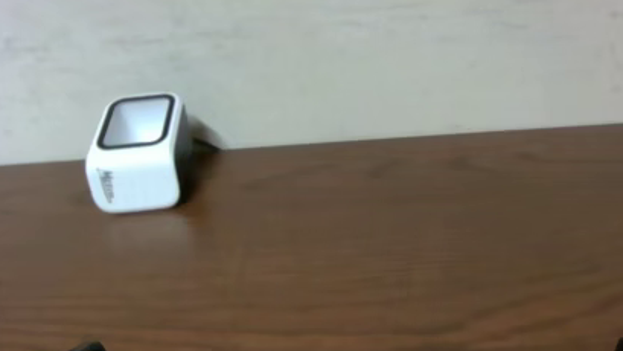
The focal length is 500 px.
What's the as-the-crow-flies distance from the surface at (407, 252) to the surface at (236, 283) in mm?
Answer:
~142 mm
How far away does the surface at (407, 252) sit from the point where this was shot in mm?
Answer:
Close to 407 mm.
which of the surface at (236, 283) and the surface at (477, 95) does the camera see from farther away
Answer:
The more distant is the surface at (477, 95).
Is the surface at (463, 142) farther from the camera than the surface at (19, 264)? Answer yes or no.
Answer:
yes
